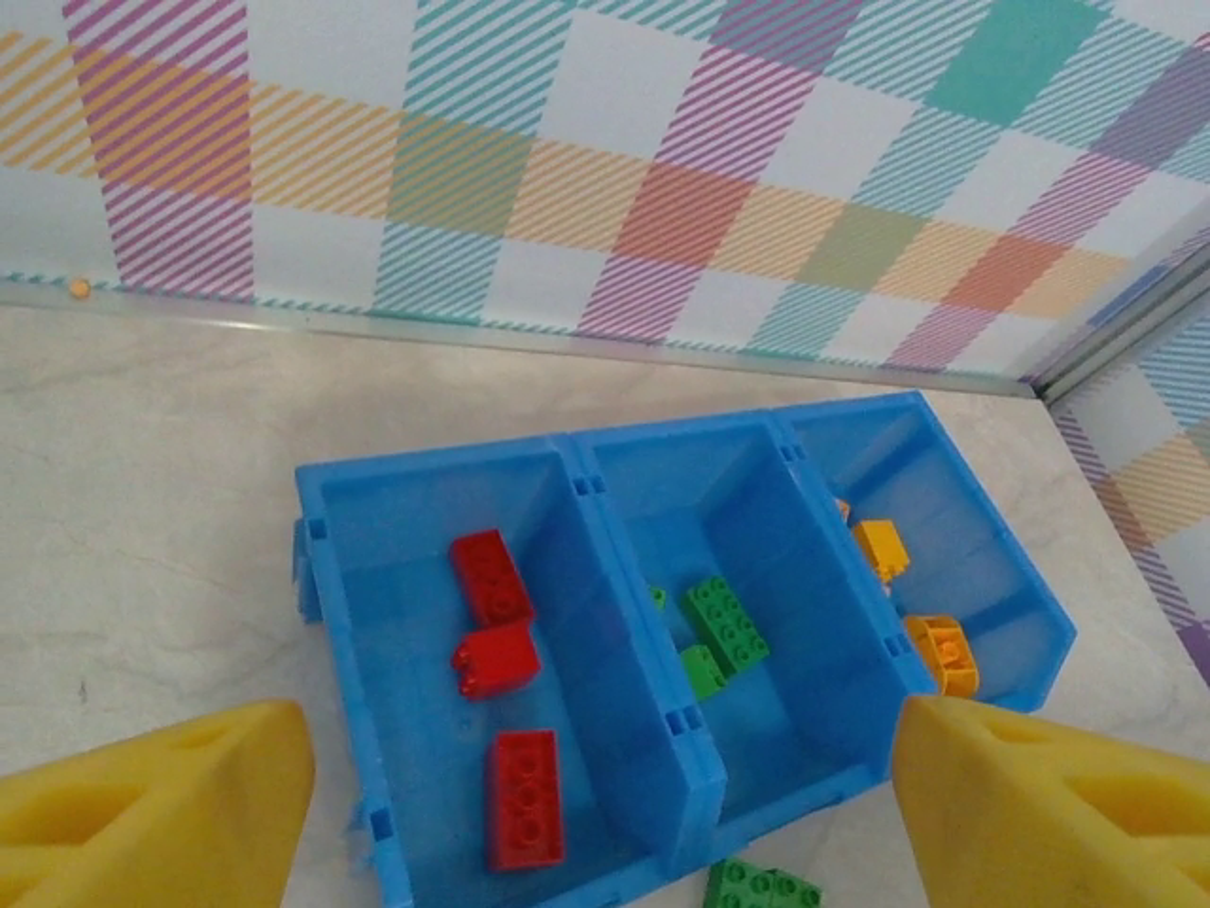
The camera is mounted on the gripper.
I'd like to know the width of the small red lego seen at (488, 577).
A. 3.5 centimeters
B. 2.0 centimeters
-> A
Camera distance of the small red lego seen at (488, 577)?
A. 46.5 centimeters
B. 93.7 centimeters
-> A
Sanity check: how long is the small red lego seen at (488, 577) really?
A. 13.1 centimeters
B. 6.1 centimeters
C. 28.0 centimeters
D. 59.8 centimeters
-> B
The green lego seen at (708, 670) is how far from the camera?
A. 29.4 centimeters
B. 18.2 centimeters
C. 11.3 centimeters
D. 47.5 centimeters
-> D
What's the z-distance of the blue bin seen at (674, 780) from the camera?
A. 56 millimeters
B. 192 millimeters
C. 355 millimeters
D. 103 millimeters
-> C
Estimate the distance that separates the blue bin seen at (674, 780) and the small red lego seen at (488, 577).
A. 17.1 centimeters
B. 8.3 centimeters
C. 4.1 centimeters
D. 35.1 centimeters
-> A
